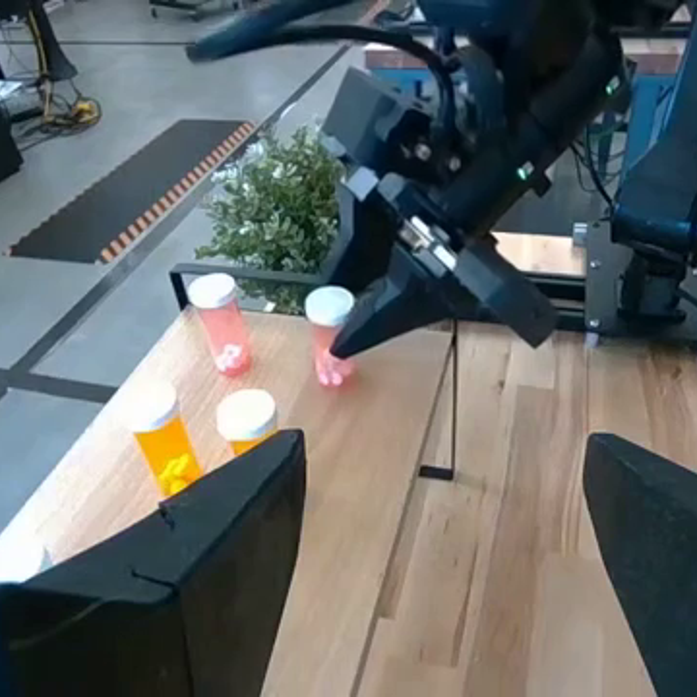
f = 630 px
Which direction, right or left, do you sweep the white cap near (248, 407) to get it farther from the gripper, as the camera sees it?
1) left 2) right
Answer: 1
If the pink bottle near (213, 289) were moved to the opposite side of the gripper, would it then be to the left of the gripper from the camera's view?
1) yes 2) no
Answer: 2
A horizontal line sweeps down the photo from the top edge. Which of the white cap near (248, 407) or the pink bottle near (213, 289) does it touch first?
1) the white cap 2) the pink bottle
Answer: 2
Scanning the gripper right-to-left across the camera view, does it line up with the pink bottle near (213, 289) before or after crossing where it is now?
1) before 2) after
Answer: 2
